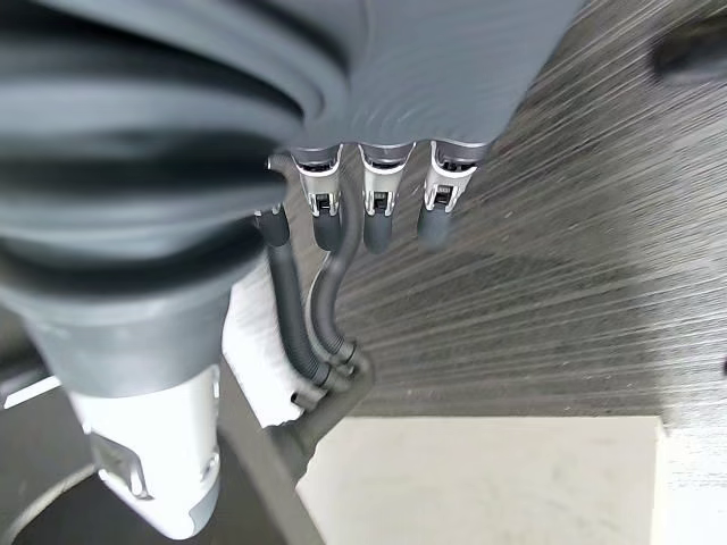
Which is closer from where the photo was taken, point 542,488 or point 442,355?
point 542,488

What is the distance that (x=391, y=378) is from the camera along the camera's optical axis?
3.231 feet

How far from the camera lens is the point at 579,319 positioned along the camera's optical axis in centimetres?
61.6

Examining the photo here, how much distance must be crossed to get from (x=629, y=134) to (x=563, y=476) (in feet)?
1.682

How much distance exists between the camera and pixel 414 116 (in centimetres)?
8.7

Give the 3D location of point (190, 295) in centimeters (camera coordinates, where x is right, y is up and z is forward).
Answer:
(-2.5, -0.1, 5.8)

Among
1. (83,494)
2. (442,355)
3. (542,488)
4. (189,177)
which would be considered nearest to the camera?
(189,177)

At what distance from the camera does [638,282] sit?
0.540m

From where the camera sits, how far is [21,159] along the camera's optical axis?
0.044 meters

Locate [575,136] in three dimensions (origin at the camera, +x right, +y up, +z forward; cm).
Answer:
(33.0, 22.3, 51.5)

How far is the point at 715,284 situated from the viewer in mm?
484

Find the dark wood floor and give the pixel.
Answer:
(591, 261)

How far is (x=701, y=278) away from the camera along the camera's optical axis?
0.492 meters

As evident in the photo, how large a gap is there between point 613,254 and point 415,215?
13.43 inches

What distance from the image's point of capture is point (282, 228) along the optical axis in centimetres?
19.2

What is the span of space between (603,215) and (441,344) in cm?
41.1

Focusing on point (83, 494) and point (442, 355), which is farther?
point (442, 355)
